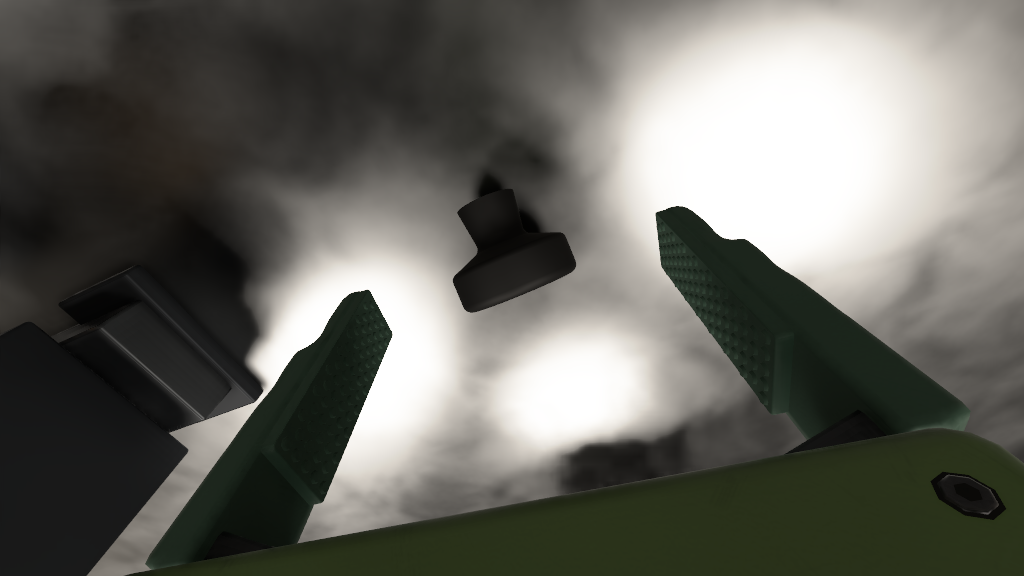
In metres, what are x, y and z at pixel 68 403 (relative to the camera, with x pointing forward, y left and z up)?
(0.190, 0.211, -0.055)

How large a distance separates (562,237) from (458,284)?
0.162 ft

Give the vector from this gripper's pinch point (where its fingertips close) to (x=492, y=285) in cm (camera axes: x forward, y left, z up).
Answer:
(1.4, 0.8, -0.3)

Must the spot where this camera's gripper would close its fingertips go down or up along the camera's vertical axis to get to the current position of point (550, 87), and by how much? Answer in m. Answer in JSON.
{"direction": "up", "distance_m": 0.083}

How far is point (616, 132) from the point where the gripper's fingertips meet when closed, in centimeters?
9.0

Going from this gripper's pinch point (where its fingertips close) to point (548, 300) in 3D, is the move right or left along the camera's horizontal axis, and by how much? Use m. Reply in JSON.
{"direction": "right", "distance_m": 0.020}

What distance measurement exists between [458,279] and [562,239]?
48mm

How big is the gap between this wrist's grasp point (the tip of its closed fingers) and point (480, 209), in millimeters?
43

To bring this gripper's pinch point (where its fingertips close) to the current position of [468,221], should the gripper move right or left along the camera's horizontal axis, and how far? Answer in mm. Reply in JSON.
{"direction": "left", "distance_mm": 20}

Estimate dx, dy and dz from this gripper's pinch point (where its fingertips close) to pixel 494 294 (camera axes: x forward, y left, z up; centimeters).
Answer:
(1.5, 0.8, -0.6)

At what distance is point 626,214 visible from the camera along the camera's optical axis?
202 millimetres

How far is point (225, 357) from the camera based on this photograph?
0.241 m

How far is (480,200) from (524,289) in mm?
44

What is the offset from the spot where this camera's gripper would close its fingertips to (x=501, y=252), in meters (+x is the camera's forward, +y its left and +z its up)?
(0.015, 0.005, 0.011)

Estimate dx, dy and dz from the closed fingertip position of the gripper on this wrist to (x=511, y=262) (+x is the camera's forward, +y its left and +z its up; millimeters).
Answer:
(12, 1, 7)

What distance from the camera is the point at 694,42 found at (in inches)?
6.53

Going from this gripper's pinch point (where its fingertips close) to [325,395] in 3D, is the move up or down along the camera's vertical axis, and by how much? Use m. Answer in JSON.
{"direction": "down", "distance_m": 0.033}

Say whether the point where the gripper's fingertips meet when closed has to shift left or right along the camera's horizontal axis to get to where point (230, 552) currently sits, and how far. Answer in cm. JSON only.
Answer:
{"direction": "left", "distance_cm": 5.0}

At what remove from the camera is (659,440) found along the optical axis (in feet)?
0.935

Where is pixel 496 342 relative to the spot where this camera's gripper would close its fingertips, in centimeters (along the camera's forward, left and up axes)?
(9.5, 1.0, -3.6)
